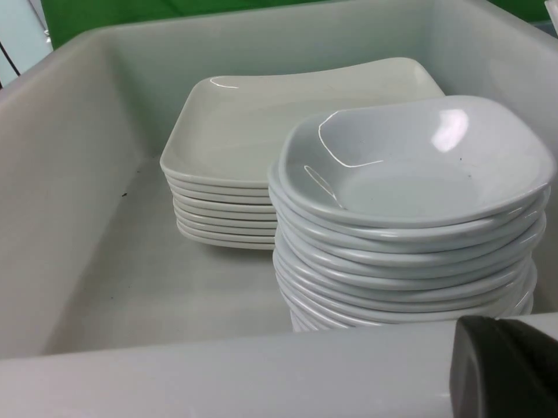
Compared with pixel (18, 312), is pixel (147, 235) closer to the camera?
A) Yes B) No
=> B) No
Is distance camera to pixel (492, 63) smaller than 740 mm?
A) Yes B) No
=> A) Yes
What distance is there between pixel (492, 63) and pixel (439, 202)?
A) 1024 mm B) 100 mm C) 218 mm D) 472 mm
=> C) 218 mm
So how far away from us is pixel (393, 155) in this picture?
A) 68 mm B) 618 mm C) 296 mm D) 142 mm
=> C) 296 mm
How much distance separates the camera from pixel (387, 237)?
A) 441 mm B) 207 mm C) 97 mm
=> B) 207 mm
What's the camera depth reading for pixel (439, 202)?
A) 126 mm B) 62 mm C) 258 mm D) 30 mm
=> C) 258 mm
